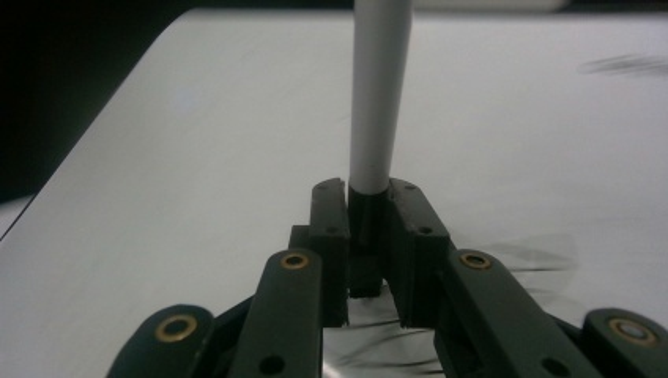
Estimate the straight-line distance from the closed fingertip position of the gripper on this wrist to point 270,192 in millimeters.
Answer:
61

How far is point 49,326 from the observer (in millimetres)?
200

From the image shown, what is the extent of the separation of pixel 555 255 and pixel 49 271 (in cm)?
28.9

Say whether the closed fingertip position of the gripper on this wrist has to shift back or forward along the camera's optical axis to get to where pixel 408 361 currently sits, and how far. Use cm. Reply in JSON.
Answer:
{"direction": "back", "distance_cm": 2.0}

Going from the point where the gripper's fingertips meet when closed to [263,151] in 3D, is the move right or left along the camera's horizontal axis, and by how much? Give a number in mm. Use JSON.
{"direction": "left", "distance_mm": 44}

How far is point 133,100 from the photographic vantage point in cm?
28.8

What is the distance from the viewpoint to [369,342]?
10.8 cm

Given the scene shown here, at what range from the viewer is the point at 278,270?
0.068 metres

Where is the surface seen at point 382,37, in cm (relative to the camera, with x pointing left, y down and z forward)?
(-1.0, -3.1, 6.9)

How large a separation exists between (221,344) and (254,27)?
0.757ft

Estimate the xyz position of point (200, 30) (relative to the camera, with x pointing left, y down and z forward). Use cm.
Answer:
(11.0, -13.1, 28.2)

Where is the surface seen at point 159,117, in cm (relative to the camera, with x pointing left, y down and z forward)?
(12.7, -5.2, 24.9)

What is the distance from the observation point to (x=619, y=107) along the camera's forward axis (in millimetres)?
105

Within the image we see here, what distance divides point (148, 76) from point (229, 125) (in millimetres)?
148

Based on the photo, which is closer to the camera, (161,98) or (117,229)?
(117,229)

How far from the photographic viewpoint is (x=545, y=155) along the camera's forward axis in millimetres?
110

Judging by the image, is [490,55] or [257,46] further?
[257,46]

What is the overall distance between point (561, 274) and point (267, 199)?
0.380ft

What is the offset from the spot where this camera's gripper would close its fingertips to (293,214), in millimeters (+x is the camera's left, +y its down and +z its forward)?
(26, 5, 34)

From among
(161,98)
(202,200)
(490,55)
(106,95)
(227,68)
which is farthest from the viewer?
(106,95)

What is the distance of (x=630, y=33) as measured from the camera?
0.114m

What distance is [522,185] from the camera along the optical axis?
109mm

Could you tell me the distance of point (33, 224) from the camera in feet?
0.902

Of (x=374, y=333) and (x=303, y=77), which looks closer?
(x=374, y=333)

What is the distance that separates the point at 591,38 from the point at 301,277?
132 mm

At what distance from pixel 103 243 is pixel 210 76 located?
129 mm

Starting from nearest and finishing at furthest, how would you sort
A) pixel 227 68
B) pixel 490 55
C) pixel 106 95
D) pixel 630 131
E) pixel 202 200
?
1. pixel 630 131
2. pixel 490 55
3. pixel 202 200
4. pixel 227 68
5. pixel 106 95
